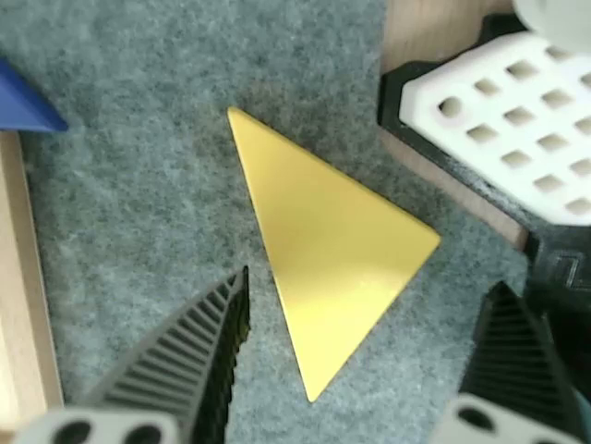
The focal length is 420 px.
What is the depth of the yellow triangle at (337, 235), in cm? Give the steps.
True size ≈ 4.2 cm
Edge pixels: (268, 255), (408, 215)
Apparent size = √((408 - 268)² + (255 - 215)²) = 146 px
Distance from the camera = focal length × true size / apparent size = 420 × 4.2 / 146 = 12.1 cm
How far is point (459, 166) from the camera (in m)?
0.111
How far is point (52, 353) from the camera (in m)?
0.140
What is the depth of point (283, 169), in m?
0.115
